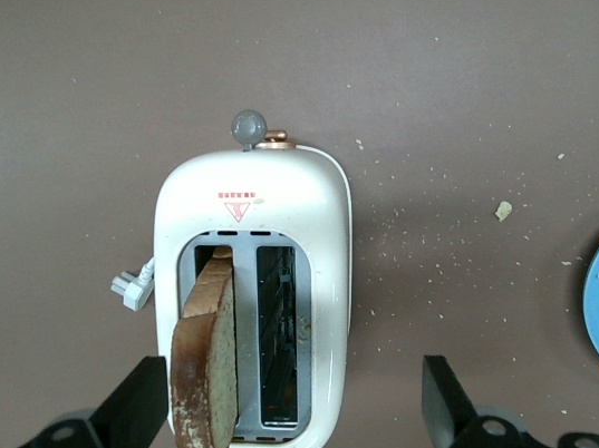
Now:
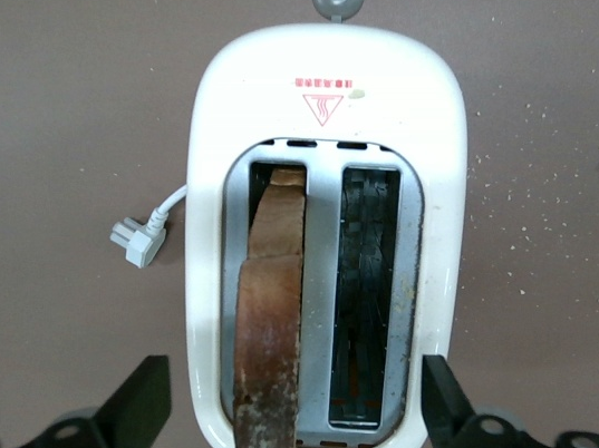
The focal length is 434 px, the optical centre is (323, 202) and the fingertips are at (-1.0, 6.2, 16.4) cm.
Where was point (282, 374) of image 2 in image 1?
[197, 388]
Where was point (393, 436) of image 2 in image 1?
[305, 431]
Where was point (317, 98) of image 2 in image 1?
[233, 205]
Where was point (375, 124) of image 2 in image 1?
[272, 219]
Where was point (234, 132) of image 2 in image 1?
[182, 228]
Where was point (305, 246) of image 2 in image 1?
[230, 303]
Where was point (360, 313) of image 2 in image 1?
[283, 345]
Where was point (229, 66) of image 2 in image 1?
[175, 186]
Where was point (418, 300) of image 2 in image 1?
[312, 334]
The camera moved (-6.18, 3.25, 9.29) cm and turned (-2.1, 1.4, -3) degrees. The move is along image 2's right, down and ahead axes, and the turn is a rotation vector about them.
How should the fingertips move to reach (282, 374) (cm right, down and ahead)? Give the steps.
Same point in image 1: (197, 388)
Lens distortion: small
Corrected for the turn = (197, 388) rotated by (2.1, -1.4, 3) degrees = (178, 364)
Disparity in x = 178 - 282 = -104 px
Pixels from centre = 178 - 323 = -145 px
Depth = (focal length · move right - pixels from centre · move ahead) / disparity = (434 · (-6.18) - (-145) · 9.29) / (-104) = (-2682.12 - (-1347.05)) / (-104) = -1335.07 / (-104) = 12.8 cm
Right of the camera = (x - centre x) · depth / focal length = (282 - 323) · 12.8 / 434 = -1.2 cm
Down from the camera = (y - centre y) · depth / focal length = (374 - 202) · 12.8 / 434 = 5.1 cm
From the fingertips = (right, down, depth) - fingertips = (-1.2, 5.1, 12.8) - (-1.0, 6.2, 16.4) = (-0.2, -1.1, -3.6) cm
Would the fingertips close on that exact spot? maybe
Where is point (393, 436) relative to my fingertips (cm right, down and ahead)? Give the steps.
Same point in image 1: (305, 431)
Lens distortion: small
Corrected for the turn = (305, 431) rotated by (2.1, -1.4, 3) degrees = (283, 410)
Disparity in x = 283 - 393 = -110 px
Pixels from centre = 283 - 323 = -40 px
Depth = (focal length · move right - pixels from centre · move ahead) / disparity = (434 · (-6.18) - (-40) · 9.29) / (-110) = (-2682.12 - (-371.6)) / (-110) = -2310.52 / (-110) = 21.0 cm
Right of the camera ≈ 3.4 cm
Down from the camera ≈ 11.5 cm
From the fingertips = (right, down, depth) - fingertips = (3.4, 11.5, 21.0) - (-1.0, 6.2, 16.4) = (4.4, 5.3, 4.6) cm
Would the fingertips close on that exact spot? no
